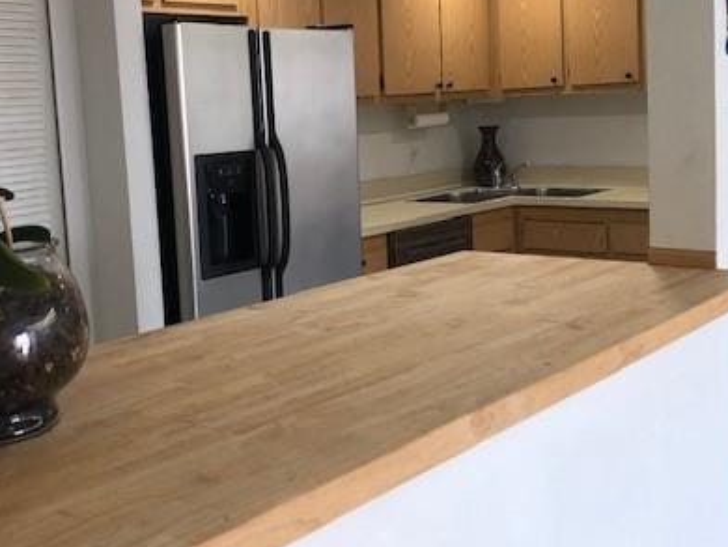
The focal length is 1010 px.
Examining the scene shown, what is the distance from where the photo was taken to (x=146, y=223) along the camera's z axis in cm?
314

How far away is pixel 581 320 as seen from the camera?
4.87ft

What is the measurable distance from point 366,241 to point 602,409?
2.66m

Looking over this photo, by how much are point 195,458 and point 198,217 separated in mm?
2258

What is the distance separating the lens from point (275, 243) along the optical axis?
3.38 meters

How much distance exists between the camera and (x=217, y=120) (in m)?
3.19

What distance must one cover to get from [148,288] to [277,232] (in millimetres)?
477

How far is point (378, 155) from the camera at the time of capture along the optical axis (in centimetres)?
509

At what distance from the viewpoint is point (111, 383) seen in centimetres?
123

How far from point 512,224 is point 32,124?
99.3 inches

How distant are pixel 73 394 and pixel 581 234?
3.71 m

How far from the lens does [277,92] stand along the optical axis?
336 centimetres

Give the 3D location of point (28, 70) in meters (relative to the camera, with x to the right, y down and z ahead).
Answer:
(-1.01, -0.61, 3.01)

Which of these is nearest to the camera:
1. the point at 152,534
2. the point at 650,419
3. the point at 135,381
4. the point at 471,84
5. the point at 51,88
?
the point at 152,534

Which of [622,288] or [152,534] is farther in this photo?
[622,288]

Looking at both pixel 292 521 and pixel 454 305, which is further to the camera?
pixel 454 305

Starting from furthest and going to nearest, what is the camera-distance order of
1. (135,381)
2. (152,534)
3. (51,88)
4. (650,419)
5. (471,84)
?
(471,84) > (51,88) > (650,419) > (135,381) > (152,534)

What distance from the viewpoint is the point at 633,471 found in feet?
5.01

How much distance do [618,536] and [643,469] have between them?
112mm

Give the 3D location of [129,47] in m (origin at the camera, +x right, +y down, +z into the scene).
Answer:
(-0.72, -0.69, 3.05)

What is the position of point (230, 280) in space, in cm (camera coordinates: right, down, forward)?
(-43, 2, 327)

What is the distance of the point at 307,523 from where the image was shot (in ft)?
2.85
